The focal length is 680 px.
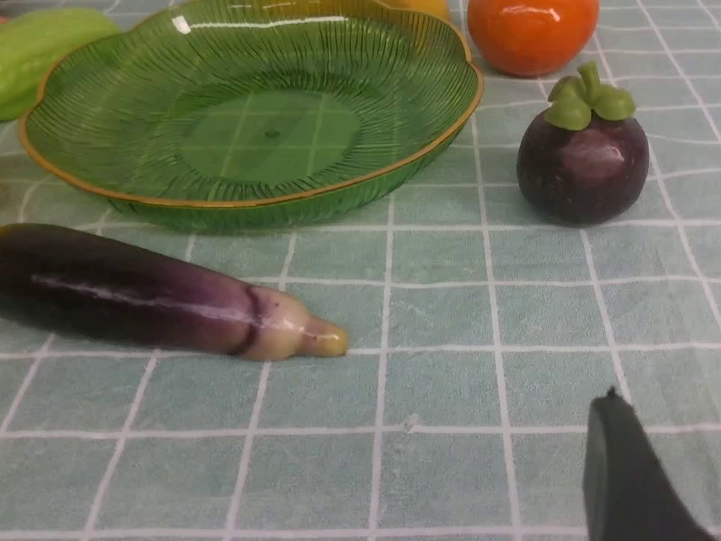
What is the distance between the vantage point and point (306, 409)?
26.6cm

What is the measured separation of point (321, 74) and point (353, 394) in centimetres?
27.2

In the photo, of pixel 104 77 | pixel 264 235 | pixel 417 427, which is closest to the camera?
pixel 417 427

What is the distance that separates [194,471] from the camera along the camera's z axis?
25.1 cm

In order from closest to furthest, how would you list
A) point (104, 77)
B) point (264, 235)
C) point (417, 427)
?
point (417, 427)
point (264, 235)
point (104, 77)

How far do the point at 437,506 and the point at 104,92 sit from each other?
0.33m

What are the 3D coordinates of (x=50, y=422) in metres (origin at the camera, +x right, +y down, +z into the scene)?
(-0.118, 0.058, 0.273)

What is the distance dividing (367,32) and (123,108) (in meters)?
0.16

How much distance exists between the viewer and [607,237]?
0.33 meters

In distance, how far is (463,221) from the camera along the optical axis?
1.129ft

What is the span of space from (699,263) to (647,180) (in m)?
0.07

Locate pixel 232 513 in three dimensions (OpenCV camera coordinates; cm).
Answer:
(-4.3, 8.3, 23.7)

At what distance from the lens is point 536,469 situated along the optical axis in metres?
0.24

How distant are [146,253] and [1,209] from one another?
131 millimetres

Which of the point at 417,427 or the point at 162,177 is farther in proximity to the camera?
the point at 162,177

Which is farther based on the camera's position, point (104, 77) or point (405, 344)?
point (104, 77)

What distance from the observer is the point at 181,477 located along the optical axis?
0.819 ft

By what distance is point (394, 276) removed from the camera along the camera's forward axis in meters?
0.32

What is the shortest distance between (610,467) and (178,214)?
0.868 ft

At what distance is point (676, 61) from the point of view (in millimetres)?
457

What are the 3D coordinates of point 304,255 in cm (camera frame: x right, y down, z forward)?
(-2.7, -0.7, 33.4)

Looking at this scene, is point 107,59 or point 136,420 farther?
point 107,59

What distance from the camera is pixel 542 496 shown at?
0.23 meters
